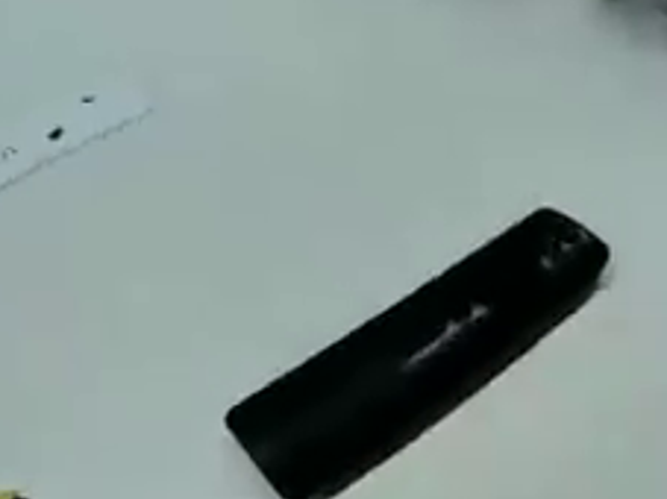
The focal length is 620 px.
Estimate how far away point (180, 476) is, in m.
0.18
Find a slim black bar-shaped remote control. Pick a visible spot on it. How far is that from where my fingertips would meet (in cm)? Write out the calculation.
Where the fingertips would meet: pixel (368, 436), depth ≈ 12.4 cm
Slim black bar-shaped remote control: pixel (327, 421), depth ≈ 18.5 cm
Ahead = object depth − fingertip depth = 18.5 − 12.4 = 6.1 cm
Right of the fingertips ≈ -1.4 cm
Down from the fingertips ≈ 2.0 cm
Distance = √(ahead² + right² + down²) = √(6.1² + (-1.4)² + 2.0²) = 6.6 cm
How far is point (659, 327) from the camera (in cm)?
21.9
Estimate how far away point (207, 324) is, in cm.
22.6
